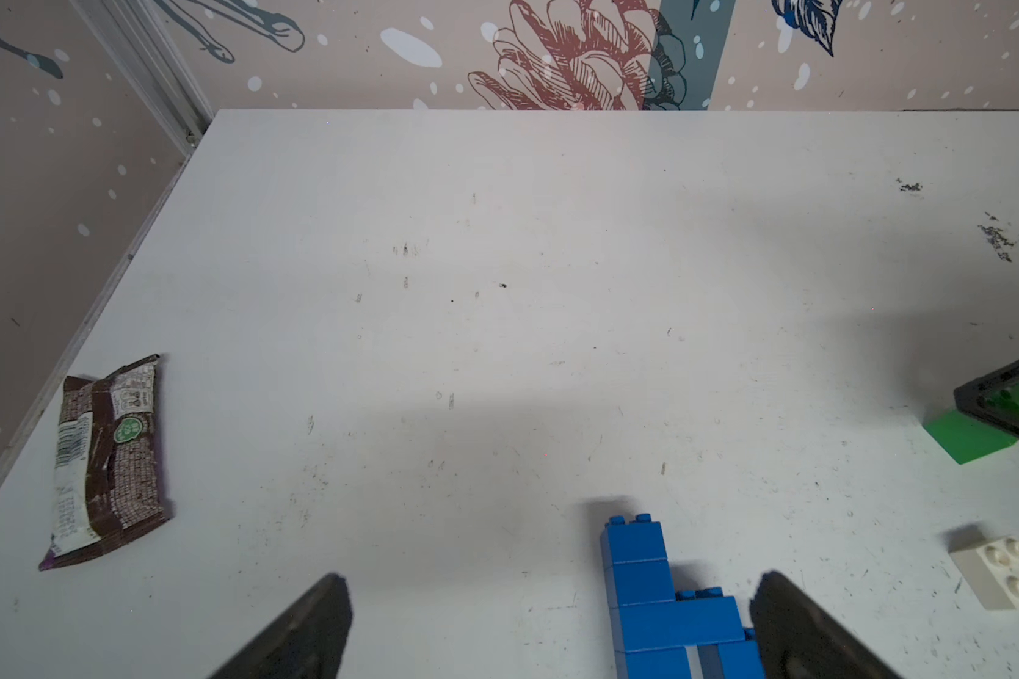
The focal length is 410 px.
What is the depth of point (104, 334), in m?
0.321
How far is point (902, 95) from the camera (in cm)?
54.8
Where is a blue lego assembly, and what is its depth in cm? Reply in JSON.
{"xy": [663, 621], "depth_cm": 21.3}
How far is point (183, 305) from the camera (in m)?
0.338
